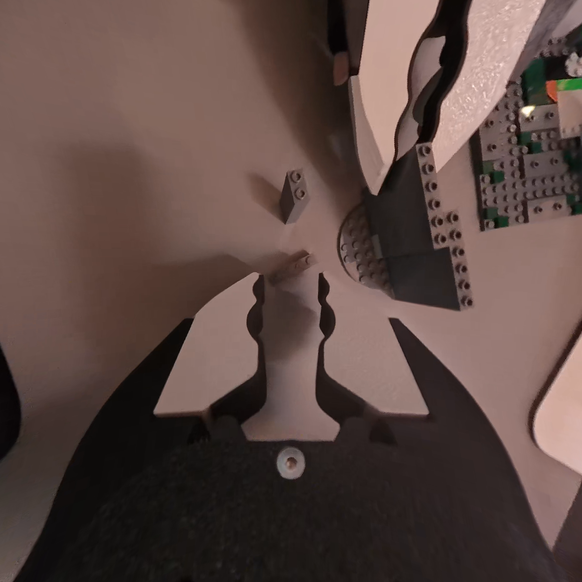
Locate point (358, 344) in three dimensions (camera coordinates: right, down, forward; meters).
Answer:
(0.023, 0.018, 0.082)

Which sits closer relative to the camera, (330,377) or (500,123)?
(330,377)

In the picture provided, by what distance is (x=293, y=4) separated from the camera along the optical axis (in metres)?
0.16

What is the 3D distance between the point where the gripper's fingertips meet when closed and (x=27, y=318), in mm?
165

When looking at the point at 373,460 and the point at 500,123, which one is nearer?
the point at 373,460

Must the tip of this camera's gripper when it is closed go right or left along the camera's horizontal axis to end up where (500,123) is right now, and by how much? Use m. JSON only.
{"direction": "right", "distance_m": 0.150}

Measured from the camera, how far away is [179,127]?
0.15 metres

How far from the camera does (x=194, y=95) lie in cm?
15.5

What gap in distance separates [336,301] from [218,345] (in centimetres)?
5.0

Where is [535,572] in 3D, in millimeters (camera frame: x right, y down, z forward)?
(40, 46, 40)

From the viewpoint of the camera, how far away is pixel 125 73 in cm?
15.0

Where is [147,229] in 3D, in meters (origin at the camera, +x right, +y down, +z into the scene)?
(-0.092, -0.040, 0.157)

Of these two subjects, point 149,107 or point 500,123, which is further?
point 500,123

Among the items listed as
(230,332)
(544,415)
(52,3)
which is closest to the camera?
(230,332)

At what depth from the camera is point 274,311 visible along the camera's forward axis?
169 mm

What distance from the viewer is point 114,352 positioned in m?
0.16

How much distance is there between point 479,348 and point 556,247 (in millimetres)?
100

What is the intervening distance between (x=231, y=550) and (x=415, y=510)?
0.105 feet

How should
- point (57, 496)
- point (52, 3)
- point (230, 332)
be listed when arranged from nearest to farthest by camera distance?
point (57, 496) → point (230, 332) → point (52, 3)

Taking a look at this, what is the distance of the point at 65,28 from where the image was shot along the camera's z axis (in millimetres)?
144

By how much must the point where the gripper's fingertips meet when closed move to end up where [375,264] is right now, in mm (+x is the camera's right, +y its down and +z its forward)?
(60, -10, 29)

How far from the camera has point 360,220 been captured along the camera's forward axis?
169mm

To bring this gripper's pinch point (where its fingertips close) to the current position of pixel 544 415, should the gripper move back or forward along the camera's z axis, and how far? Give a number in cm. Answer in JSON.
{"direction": "forward", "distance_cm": 5.1}

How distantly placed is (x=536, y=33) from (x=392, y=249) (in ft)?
0.32

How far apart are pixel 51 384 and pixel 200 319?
0.466 ft

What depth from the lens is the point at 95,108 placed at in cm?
14.9

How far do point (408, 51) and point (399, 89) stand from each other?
0.01m
